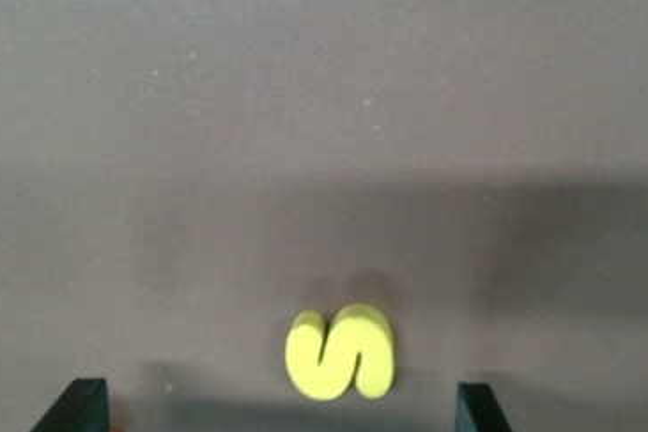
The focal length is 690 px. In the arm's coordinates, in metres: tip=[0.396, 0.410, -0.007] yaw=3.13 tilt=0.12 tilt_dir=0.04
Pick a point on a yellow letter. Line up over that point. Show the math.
Yellow letter: pixel (321, 358)
Where the gripper would land: (290, 395)
Error right in the image ≈ 0.009 m
Error up in the image ≈ 0.014 m
Image right, in the arm's axes = (cos(yaw), sin(yaw)) = (cos(3.13), sin(3.13)) = (-1.000, 0.012)
Image up, in the arm's axes = (-sin(yaw), cos(yaw)) = (-0.012, -1.000)
Move = error right * image right + error up * image up = 0.009 * (-1.000, 0.012) + 0.014 * (-0.012, -1.000) = (-0.009, -0.014) m
New position = tip + move = (0.396, 0.410) + (-0.009, -0.014) = (0.387, 0.396) m
Distance to move = sqrt((-0.009)^2 + (-0.014)^2) = 0.017 m
Lined up before moving (within 0.02 m)? 0.017 < 0.02, so yes
